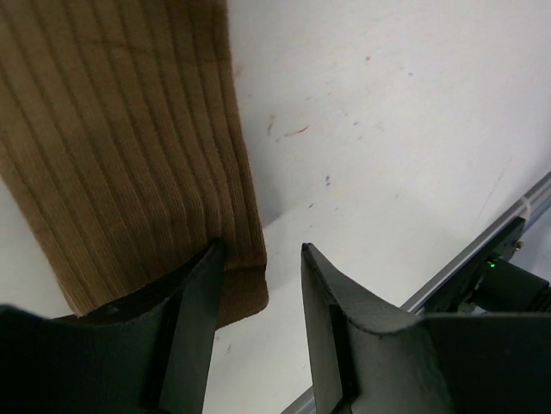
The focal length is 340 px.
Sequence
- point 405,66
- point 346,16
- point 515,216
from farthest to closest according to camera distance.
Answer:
point 515,216
point 405,66
point 346,16

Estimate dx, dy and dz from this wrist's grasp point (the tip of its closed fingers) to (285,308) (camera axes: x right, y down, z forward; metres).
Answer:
(0.013, 0.043, 0.058)

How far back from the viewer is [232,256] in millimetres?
155

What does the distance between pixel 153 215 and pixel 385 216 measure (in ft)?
0.536

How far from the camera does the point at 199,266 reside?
11.0 cm

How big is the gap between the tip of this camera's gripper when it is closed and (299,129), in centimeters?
5.7

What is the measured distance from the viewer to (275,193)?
0.163 meters

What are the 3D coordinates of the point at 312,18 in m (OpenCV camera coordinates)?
(0.016, -0.078, 0.136)

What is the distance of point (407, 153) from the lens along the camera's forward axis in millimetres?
220

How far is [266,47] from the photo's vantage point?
12.9 centimetres

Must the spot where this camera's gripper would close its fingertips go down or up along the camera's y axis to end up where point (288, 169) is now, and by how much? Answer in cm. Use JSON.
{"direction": "up", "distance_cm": 3.7}

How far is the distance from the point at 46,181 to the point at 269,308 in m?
0.134

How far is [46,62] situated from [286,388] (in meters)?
0.246

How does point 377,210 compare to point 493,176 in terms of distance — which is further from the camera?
point 493,176

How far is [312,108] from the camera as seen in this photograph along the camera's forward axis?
0.155 metres

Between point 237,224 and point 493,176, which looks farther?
point 493,176

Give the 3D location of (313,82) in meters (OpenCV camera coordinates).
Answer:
(0.018, -0.056, 0.150)

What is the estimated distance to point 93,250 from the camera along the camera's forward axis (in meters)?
0.118

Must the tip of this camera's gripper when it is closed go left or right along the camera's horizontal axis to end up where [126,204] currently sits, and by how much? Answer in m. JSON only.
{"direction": "left", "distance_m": 0.047}

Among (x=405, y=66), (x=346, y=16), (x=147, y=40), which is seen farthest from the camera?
(x=405, y=66)

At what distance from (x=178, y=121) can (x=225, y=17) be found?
0.126 ft

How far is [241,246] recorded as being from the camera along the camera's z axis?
154 millimetres

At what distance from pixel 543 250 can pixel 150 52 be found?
76.3 centimetres

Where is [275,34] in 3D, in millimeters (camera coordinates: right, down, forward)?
(0, -67, 129)

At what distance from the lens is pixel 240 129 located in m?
0.133

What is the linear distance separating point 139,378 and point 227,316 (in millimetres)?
107

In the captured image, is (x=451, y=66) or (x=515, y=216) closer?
(x=451, y=66)
